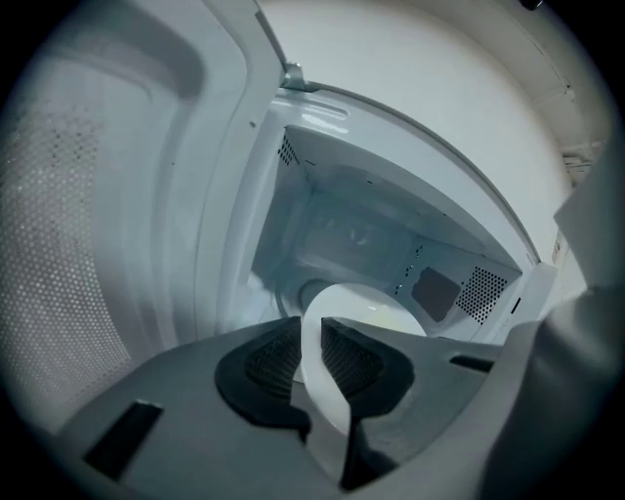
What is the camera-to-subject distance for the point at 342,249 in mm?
363

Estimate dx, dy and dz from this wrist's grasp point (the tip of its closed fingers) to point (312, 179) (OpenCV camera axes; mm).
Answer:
(-8, -162, 110)

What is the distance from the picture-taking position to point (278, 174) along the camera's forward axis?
0.100 meters

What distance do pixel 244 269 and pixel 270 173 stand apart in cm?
7.5

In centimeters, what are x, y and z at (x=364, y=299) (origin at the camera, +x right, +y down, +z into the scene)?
(5.6, 5.5, 14.9)

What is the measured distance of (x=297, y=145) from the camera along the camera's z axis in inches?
3.84

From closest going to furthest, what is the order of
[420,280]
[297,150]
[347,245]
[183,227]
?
[183,227], [297,150], [420,280], [347,245]

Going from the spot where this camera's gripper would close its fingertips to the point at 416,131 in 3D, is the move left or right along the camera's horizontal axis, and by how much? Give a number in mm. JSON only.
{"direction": "right", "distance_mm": 57}

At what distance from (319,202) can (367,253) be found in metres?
0.172

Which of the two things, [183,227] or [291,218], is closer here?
[183,227]

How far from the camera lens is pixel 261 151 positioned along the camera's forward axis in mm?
75

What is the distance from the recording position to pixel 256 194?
87 mm

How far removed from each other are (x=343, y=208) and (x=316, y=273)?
165 mm

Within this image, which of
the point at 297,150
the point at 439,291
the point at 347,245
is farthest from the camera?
the point at 347,245

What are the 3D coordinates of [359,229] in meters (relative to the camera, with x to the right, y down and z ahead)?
(0.114, -0.044, 0.347)

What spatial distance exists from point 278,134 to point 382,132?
0.062m

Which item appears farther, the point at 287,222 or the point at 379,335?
the point at 287,222

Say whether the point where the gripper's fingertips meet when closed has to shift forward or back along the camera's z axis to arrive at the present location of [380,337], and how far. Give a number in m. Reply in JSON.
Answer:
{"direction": "back", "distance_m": 0.042}

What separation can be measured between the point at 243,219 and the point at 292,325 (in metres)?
0.076

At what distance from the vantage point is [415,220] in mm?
257

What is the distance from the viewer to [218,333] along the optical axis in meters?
0.107

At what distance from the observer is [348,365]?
73 mm

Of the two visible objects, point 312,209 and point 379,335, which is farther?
point 312,209

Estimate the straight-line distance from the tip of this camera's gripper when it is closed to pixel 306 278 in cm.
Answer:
18.7

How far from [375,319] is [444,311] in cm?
15.2

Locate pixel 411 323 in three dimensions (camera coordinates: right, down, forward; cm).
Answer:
(11.5, 8.8, 14.2)

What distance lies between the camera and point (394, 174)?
3.40 inches
